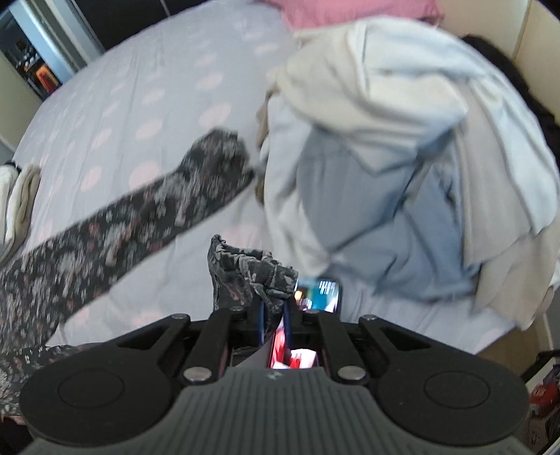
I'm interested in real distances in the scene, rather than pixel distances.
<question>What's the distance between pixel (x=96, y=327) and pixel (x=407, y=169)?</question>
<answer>around 48.9 cm</answer>
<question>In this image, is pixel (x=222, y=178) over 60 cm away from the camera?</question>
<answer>nope</answer>
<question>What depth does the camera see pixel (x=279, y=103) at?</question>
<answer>around 25.0 cm</answer>
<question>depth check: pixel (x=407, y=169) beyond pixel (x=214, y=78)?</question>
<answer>nope</answer>
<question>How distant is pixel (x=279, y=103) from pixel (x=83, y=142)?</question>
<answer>around 65.8 cm</answer>
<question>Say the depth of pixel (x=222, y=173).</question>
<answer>around 40.3 cm</answer>
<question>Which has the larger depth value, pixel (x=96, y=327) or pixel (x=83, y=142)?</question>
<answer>pixel (x=83, y=142)</answer>
